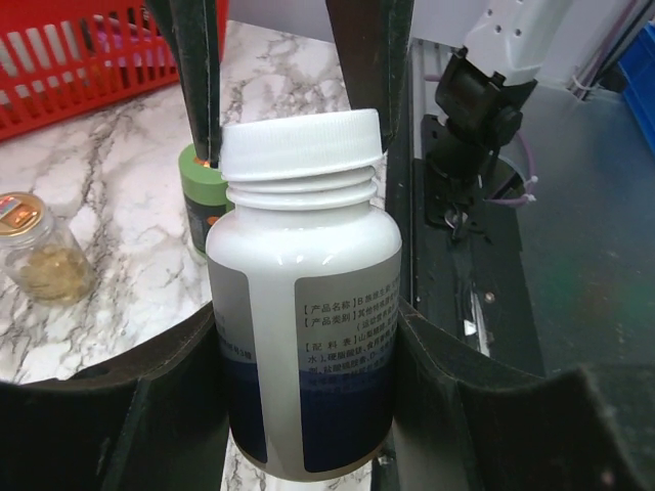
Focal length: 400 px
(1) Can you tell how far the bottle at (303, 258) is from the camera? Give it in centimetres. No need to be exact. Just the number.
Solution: 8
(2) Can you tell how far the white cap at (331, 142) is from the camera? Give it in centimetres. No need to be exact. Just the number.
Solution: 8
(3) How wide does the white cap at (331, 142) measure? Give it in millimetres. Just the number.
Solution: 12
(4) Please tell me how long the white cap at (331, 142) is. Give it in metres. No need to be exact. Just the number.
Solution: 0.04
